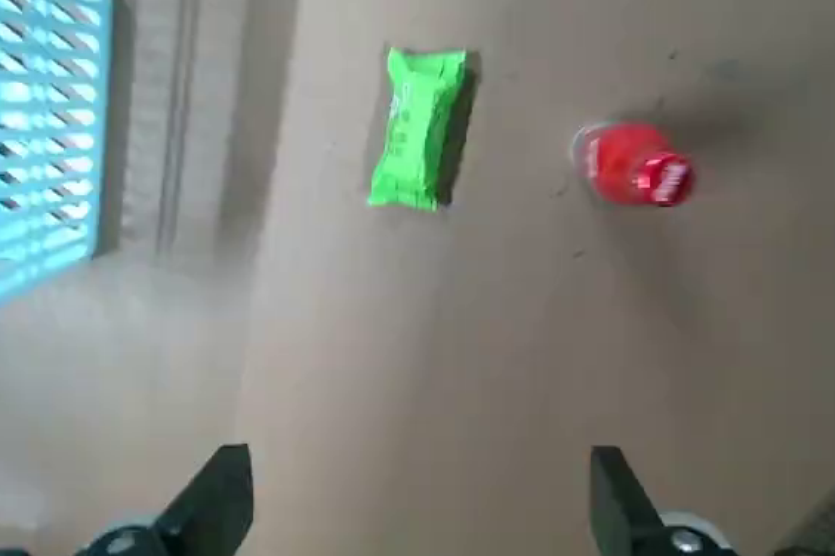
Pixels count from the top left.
**Question:** Panning a tight window horizontally from the red cola bottle at (640,166) toward the green snack at (421,126): is that a pan to the right or left?
**Answer:** left

**Question:** Would the claim 'the red cola bottle at (640,166) sits to the left of the green snack at (421,126) from the camera's view' be a mistake?
**Answer:** yes

